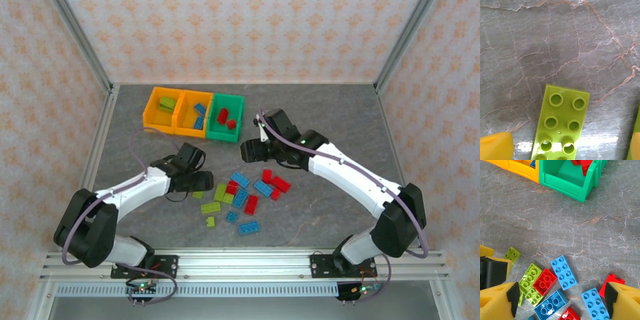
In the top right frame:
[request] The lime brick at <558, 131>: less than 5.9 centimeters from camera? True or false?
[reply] false
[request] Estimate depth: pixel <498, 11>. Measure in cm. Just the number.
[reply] 11.6
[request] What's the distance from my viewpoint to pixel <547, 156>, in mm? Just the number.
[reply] 122
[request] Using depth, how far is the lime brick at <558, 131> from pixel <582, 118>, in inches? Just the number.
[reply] 0.7
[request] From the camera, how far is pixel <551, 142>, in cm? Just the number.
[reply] 11.8
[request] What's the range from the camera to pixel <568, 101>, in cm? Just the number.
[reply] 11.6
